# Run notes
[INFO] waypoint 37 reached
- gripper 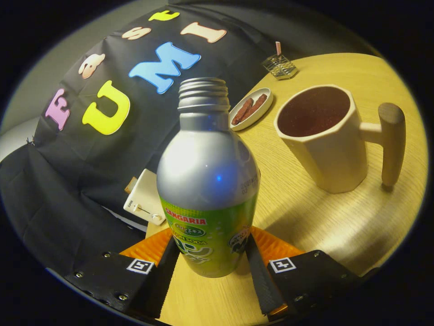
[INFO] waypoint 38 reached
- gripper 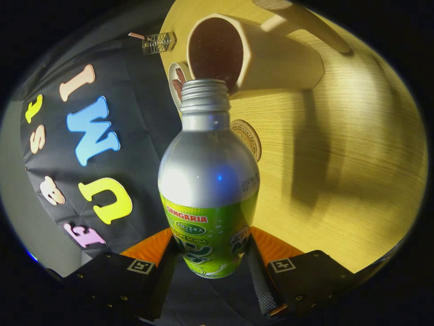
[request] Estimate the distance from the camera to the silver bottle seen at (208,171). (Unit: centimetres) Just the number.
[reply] 7.3
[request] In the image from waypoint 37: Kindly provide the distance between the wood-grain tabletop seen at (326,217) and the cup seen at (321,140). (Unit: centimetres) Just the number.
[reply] 12.7
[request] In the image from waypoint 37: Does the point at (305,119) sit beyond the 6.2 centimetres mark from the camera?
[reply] Yep.
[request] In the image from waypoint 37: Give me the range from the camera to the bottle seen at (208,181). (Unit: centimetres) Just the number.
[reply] 7.2
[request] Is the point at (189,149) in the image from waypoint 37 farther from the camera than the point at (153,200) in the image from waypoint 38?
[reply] Nope.
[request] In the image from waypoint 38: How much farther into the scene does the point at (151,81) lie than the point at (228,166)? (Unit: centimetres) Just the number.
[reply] 49.8
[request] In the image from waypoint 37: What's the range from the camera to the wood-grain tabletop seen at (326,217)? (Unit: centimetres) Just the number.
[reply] 13.7
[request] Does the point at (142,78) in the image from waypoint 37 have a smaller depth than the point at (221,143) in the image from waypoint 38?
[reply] Nope.
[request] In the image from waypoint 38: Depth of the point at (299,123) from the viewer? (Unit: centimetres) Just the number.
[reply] 16.2
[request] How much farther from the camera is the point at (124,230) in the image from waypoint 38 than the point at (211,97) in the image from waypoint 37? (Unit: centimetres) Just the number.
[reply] 61.7
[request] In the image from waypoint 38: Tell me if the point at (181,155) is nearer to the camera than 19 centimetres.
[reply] Yep.
